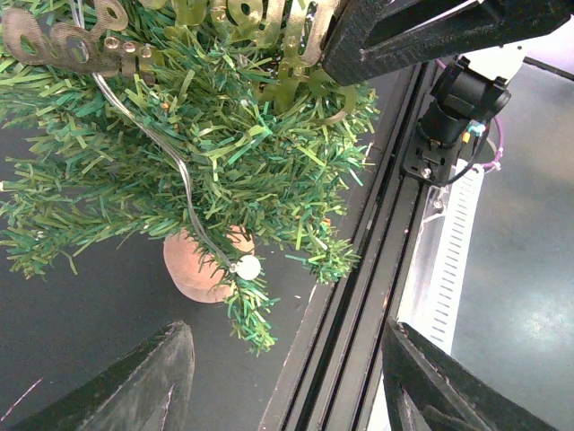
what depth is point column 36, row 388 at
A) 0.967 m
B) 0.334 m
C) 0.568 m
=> B)
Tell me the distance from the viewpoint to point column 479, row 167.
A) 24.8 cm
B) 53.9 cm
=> B)
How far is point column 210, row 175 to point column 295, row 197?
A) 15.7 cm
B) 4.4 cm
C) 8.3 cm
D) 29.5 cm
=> B)
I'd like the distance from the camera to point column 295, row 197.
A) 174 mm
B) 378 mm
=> A)
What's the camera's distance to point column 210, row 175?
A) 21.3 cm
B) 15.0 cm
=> B)
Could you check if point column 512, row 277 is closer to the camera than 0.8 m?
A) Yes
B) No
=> A)
